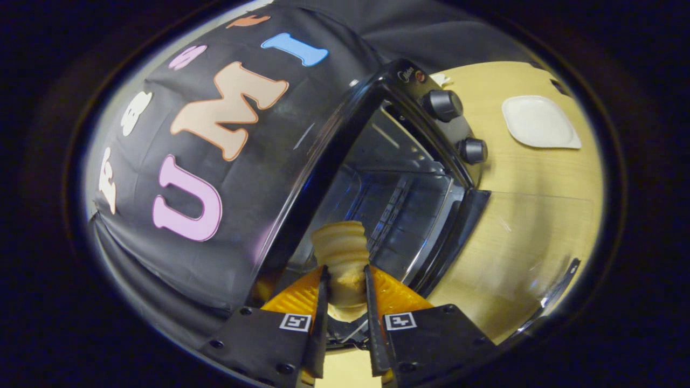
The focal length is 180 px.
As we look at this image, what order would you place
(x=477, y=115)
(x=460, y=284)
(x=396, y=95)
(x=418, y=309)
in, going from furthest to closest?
1. (x=477, y=115)
2. (x=460, y=284)
3. (x=396, y=95)
4. (x=418, y=309)

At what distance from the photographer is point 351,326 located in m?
0.170

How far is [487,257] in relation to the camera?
138mm

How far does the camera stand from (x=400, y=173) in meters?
0.261

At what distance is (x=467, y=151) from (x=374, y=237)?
0.631 feet

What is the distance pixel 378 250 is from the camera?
250 mm

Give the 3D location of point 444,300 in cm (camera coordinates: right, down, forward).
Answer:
(11.0, 13.2, 14.9)

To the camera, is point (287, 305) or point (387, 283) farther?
point (387, 283)

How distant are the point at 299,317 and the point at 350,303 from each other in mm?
55

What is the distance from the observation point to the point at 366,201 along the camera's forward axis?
0.317 m

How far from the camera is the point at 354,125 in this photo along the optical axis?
0.101m

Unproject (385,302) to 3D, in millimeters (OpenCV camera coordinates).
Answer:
(20, 64, 80)

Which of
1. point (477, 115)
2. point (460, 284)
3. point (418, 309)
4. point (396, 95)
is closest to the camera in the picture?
point (418, 309)

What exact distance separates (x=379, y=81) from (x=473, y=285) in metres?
0.234

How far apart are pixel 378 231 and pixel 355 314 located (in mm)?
172

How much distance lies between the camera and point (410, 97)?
10.3cm

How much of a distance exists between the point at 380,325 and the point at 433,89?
0.632 ft

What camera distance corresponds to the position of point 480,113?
219mm

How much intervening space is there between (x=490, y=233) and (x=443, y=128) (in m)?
0.140

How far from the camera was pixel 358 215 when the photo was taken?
319 mm

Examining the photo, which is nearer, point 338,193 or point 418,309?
point 418,309

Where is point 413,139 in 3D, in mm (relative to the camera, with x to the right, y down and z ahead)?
(60, -65, 147)
